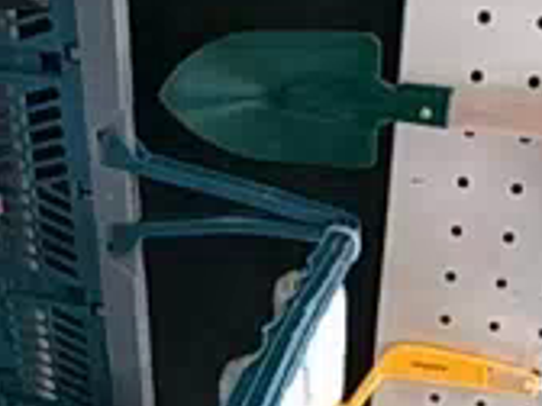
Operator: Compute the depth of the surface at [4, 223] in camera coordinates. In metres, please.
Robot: 0.369 m
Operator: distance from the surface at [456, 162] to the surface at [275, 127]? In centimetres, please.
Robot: 11.0 cm
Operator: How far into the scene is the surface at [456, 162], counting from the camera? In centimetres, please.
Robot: 36.8 cm
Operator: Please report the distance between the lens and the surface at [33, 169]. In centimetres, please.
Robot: 35.2 cm
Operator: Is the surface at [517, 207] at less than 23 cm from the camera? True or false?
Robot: False
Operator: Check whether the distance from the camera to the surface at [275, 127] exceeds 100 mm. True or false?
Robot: True
